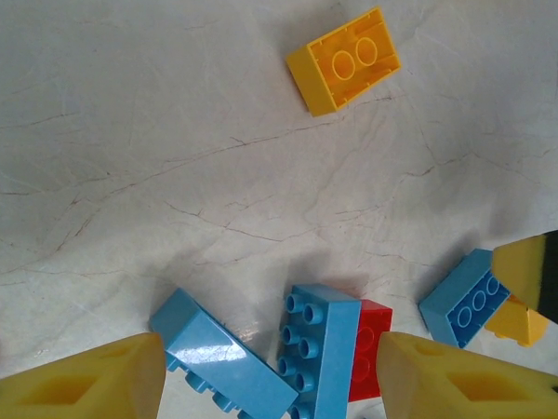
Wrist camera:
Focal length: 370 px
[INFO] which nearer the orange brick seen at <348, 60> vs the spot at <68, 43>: The spot at <68, 43>.
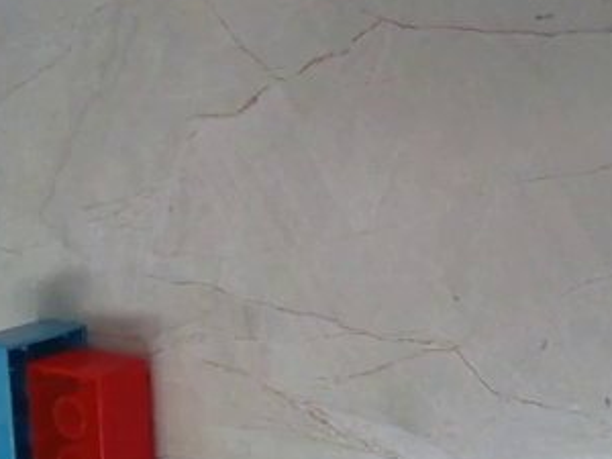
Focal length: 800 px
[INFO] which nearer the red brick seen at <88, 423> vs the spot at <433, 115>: The spot at <433, 115>.
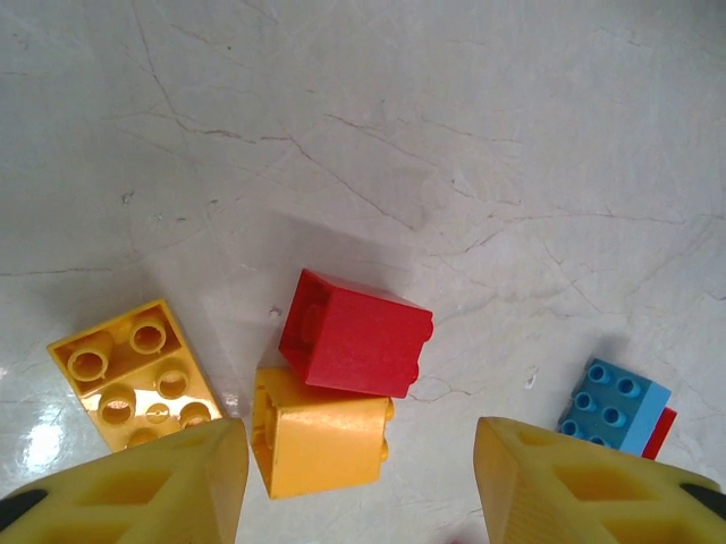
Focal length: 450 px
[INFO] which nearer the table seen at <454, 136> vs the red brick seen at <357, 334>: The red brick.
